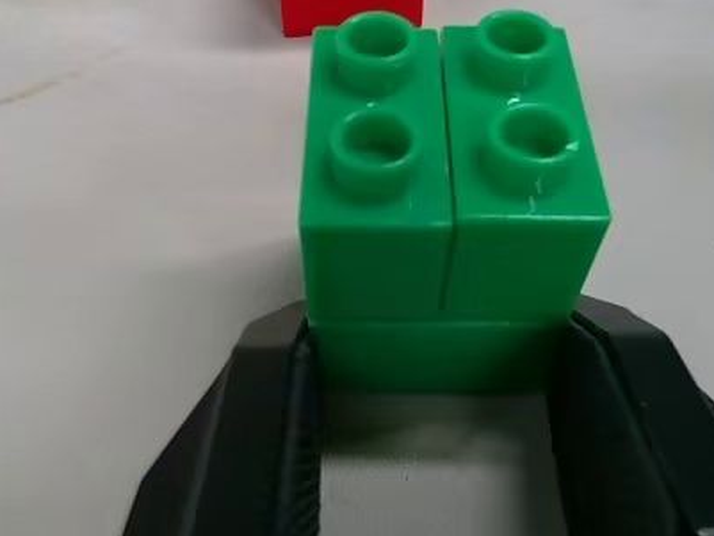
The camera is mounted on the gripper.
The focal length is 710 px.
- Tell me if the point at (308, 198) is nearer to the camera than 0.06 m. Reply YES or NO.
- NO.
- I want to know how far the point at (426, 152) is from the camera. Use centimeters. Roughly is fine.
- Depth: 8 cm.
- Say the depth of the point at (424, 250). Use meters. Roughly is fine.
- 0.08 m, roughly.
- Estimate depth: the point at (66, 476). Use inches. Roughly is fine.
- Maybe 4 in.
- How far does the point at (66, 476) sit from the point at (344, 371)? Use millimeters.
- Close to 38 mm.
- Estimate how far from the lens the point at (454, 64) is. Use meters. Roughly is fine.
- Close to 0.09 m.
